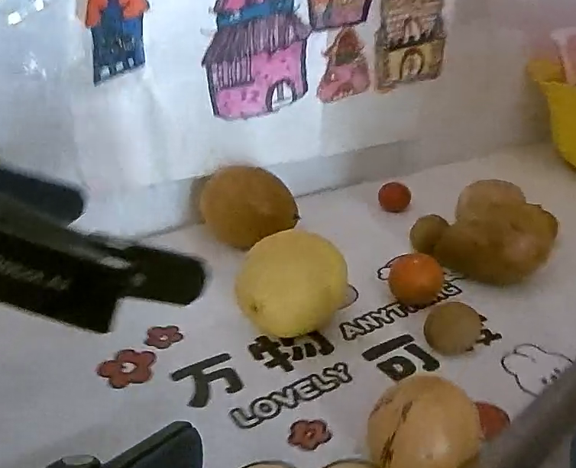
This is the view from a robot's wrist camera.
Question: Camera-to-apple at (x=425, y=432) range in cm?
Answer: 20.1 centimeters

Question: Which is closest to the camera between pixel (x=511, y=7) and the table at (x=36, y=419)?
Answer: the table at (x=36, y=419)

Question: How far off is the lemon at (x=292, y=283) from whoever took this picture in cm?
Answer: 28.3 centimeters

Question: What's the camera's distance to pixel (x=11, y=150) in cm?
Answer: 34.5 centimeters

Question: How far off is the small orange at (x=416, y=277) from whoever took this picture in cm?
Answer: 31.9 centimeters

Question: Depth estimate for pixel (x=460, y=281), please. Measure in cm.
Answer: 34.8 centimeters

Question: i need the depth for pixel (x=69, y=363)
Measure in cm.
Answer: 29.3 centimeters

